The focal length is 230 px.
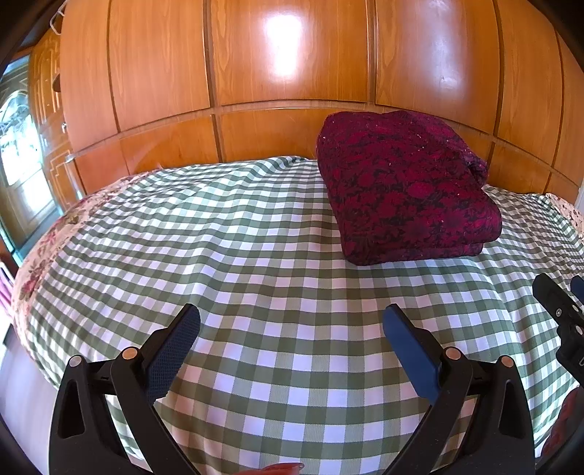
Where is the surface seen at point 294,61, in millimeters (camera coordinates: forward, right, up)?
(382, -1, 409)

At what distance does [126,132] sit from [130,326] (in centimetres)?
63.9

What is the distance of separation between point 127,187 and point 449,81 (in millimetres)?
844

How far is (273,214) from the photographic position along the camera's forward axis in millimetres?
313

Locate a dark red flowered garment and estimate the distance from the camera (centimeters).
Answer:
[405,186], 22.0 centimeters

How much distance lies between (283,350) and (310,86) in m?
0.514

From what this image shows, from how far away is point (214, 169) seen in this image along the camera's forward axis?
48.2 centimetres

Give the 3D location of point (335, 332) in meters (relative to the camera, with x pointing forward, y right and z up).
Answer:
(0.170, 0.032, -0.070)

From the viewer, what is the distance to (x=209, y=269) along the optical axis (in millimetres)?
228

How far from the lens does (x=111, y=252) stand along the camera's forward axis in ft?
0.838

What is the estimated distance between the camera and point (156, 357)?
6.5cm

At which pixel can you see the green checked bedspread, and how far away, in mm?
(255, 263), 238 mm

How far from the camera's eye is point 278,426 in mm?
111

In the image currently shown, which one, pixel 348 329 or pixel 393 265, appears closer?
pixel 348 329

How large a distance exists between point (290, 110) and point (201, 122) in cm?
23.1

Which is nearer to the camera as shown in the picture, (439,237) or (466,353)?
(466,353)

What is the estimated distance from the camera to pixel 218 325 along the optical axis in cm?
17.6

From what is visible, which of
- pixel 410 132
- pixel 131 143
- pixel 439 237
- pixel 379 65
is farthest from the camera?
pixel 131 143

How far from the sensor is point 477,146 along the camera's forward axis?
44.2 cm
